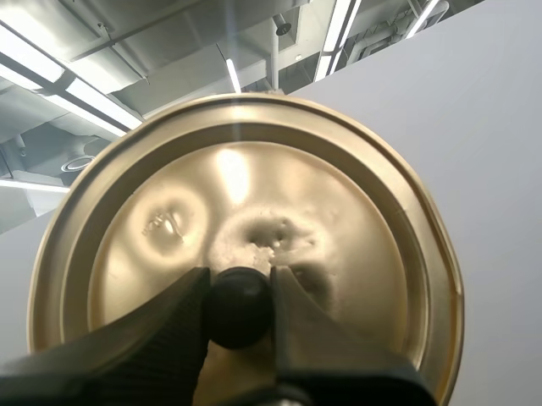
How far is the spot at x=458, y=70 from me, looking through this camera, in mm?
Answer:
280 mm
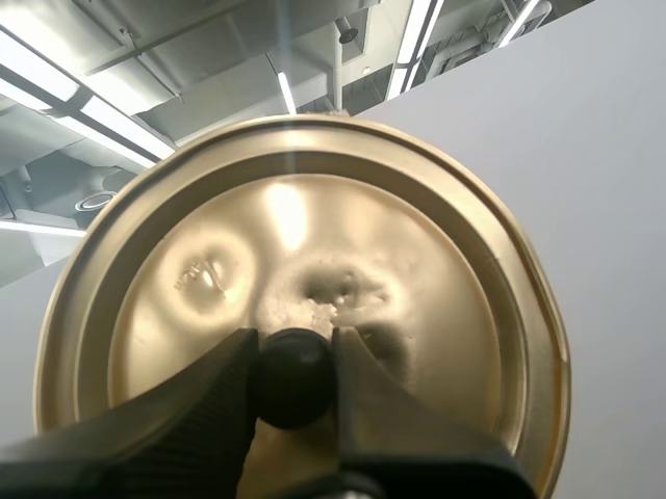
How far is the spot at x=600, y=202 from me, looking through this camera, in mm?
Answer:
277 mm
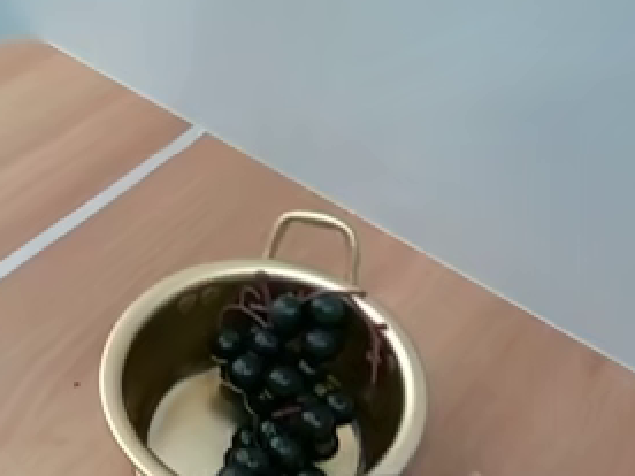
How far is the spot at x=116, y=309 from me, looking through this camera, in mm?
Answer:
566 mm
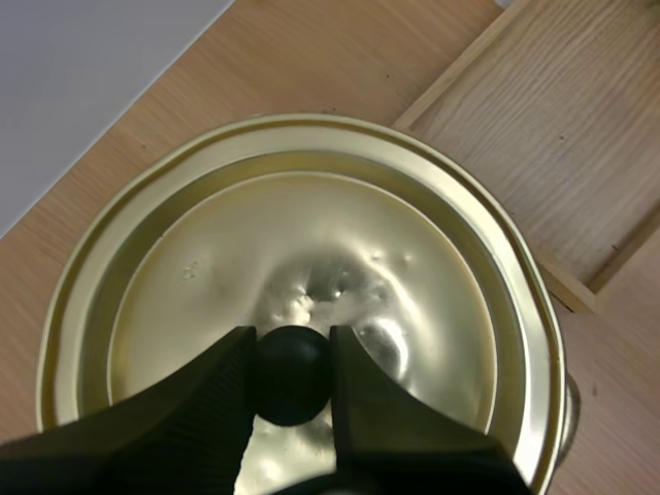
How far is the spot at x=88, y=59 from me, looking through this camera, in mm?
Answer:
278 mm
